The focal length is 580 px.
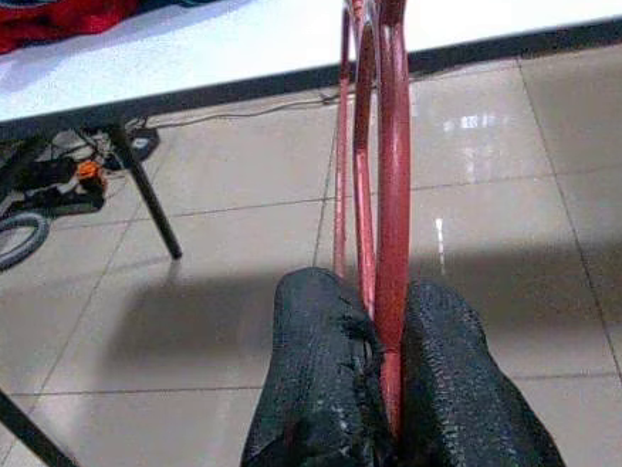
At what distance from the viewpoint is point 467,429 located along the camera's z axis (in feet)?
0.20

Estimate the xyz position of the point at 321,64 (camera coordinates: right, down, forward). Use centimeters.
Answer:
(0.7, -10.4, 35.8)

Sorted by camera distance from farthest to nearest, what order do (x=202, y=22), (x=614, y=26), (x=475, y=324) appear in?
(x=202, y=22) > (x=614, y=26) > (x=475, y=324)

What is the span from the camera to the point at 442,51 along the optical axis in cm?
34.0

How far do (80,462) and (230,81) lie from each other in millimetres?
886

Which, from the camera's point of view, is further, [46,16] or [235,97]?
[46,16]

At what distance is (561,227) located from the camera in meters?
1.11

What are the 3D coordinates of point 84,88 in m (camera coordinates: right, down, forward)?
(-0.165, -0.106, 0.430)

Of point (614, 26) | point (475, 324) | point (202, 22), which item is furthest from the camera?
point (202, 22)

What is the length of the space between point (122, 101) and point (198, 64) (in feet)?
0.19

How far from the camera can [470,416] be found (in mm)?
61

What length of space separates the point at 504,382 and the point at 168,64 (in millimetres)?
401

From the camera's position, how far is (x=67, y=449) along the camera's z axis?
104.6 centimetres

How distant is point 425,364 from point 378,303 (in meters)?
0.01

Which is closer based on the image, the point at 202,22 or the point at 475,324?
the point at 475,324

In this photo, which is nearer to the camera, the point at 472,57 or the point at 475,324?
the point at 475,324

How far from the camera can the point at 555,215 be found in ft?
3.72

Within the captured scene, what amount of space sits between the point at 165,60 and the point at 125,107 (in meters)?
0.05

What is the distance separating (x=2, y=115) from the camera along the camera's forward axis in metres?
0.43

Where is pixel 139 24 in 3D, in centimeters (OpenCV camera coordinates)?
(-14.7, -17.9, 50.5)

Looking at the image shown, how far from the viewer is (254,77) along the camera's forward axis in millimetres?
373

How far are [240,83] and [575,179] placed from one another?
3.303ft

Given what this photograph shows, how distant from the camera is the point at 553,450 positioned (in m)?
0.07
